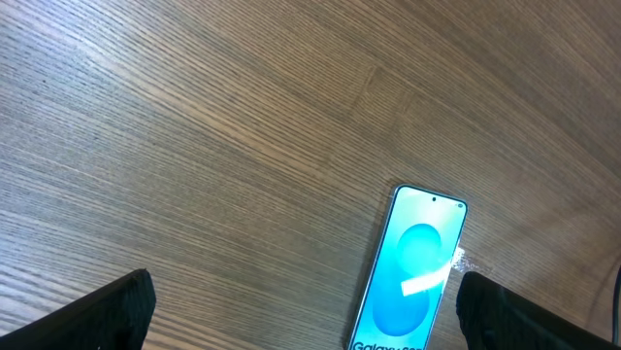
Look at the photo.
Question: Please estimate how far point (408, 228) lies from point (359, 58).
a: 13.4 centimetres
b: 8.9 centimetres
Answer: a

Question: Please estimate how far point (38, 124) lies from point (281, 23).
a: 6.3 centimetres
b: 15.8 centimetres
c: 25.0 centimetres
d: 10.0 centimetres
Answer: b

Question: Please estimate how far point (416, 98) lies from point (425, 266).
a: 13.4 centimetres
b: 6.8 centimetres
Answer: a

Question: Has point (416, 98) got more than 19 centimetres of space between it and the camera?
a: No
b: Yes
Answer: b

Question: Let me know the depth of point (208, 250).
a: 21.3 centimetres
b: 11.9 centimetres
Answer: a

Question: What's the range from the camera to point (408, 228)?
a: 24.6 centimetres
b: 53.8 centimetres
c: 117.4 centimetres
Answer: a

